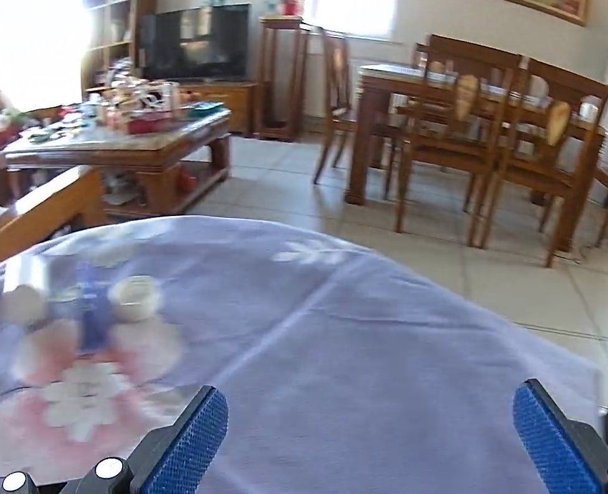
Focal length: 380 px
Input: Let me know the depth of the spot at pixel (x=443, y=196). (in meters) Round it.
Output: 2.30 m
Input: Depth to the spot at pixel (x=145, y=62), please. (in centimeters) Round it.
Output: 328 cm
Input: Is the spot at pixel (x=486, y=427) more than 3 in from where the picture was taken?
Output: yes
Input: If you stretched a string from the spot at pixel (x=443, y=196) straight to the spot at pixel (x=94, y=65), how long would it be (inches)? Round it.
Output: 147 in
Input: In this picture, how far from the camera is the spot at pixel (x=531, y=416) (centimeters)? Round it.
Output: 9 cm
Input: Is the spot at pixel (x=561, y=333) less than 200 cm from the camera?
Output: yes
